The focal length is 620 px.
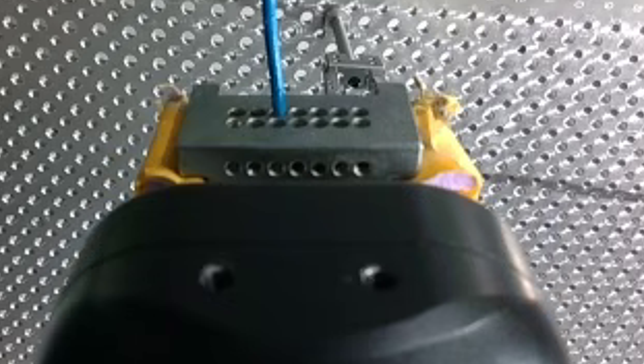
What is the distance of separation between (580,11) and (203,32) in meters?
0.255

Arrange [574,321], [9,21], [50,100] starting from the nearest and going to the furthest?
1. [9,21]
2. [50,100]
3. [574,321]

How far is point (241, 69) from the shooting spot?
440 mm

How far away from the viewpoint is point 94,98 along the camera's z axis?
445 millimetres

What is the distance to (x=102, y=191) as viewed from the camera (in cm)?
48.0

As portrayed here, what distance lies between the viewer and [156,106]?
447 millimetres

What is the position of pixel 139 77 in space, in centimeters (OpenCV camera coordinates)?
(-13.0, -7.5, 43.6)

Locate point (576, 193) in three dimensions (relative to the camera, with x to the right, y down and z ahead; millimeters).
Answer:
(200, 9, 506)

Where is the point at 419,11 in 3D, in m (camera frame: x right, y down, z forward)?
(0.065, -0.115, 0.427)

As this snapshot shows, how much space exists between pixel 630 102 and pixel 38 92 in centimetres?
43.1

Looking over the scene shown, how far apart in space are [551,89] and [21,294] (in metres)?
0.463

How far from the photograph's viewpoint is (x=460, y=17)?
431mm

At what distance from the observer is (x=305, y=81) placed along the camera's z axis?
1.463ft

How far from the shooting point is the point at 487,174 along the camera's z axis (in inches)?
19.52

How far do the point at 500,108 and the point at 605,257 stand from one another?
175 mm

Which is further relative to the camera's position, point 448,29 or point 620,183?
point 620,183

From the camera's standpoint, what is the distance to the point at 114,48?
426 millimetres

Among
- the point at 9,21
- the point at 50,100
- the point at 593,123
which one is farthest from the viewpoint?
the point at 593,123

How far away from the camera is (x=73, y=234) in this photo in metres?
0.497

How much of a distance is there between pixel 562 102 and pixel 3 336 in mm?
511

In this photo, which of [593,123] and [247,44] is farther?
[593,123]

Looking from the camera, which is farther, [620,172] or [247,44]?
[620,172]

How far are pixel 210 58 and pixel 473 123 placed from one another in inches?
7.82
